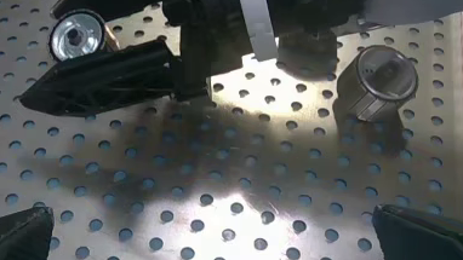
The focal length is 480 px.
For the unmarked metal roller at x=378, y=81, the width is 4.1 centimeters.
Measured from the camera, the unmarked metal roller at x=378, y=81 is 25.5 centimeters away.
